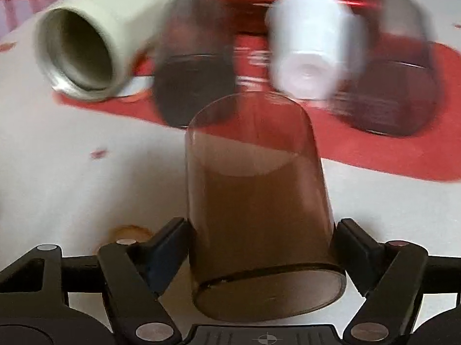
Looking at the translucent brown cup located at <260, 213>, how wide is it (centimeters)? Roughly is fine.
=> 5 centimeters
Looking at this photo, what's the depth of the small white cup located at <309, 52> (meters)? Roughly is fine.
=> 0.23 meters
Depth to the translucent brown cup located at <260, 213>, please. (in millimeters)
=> 115 millimeters
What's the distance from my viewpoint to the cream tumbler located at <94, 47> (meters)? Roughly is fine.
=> 0.30 meters
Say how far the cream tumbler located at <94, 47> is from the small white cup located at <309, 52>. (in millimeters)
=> 204 millimeters
